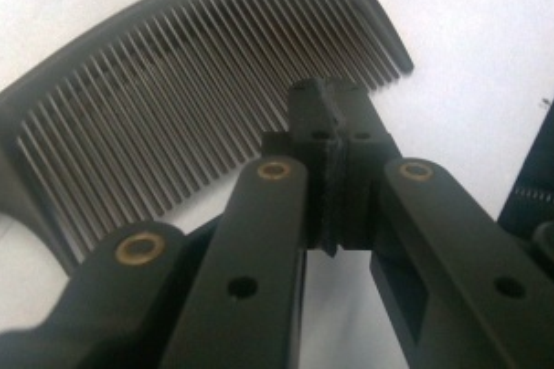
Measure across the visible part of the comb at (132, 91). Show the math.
True size ≈ 5.1 cm
Edge pixels: (94, 27), (192, 192)
Size in pixels = √((192 - 94)² + (192 - 27)²) = 192 px
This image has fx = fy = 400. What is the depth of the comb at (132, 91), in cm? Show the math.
Depth = focal length × true size / size in pixels = 400 × 5.1 / 192 = 10.6 cm
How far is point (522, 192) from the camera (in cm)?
11.7
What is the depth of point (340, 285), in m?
0.104
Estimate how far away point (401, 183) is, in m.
0.073
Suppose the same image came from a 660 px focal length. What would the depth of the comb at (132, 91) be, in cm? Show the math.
Depth = focal length × true size / size in pixels = 660 × 5.1 / 192 = 17.5 cm
